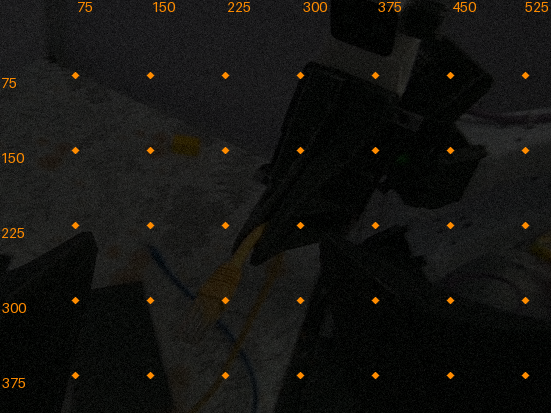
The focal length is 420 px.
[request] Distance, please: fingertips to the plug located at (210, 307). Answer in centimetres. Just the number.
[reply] 4.8
